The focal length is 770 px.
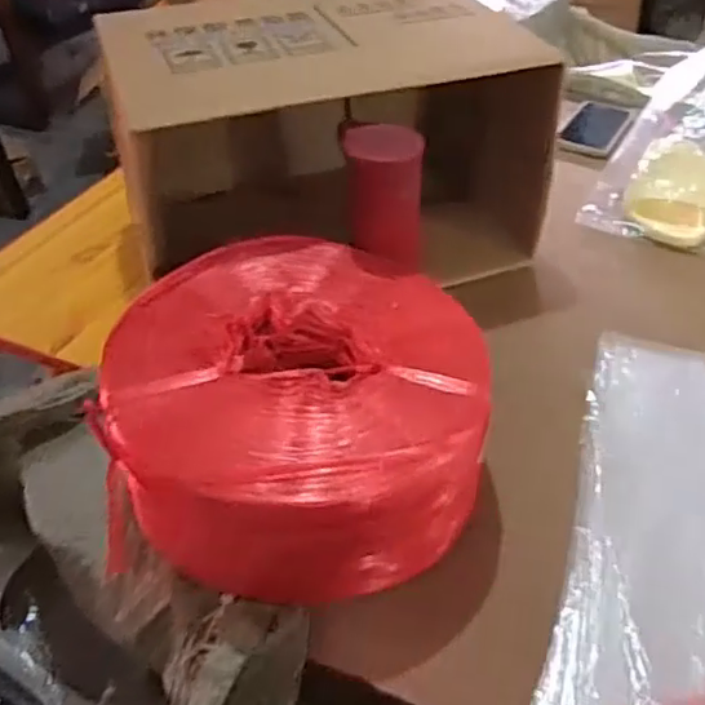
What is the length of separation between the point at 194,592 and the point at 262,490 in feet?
0.422

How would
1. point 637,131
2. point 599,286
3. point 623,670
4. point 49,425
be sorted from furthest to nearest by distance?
point 637,131 > point 599,286 > point 49,425 > point 623,670

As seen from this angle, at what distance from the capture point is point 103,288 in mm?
889

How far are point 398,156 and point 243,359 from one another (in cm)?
21.0

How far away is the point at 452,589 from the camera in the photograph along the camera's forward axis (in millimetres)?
590

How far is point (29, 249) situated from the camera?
37.42 inches

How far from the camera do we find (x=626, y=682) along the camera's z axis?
472 millimetres

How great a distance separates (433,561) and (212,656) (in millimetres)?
172

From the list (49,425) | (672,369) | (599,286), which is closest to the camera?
(672,369)

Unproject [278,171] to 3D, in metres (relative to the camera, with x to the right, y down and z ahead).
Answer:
(-0.097, -0.242, 1.002)

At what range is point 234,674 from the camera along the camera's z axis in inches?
20.73

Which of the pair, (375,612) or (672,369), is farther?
(672,369)

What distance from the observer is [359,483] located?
0.523m

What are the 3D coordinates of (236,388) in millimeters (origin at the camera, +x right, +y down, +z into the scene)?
(-79, 22, 553)

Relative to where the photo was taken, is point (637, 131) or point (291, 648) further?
point (637, 131)

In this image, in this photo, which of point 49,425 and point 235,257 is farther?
point 49,425

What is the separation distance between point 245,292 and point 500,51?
13.50 inches

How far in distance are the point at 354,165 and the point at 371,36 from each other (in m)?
0.176

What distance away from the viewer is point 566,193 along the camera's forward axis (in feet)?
3.143

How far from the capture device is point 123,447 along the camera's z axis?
539mm

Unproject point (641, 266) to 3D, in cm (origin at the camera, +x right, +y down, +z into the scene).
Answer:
(33.9, -10.1, 86.9)

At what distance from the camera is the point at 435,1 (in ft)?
2.739

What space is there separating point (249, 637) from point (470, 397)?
0.219 m
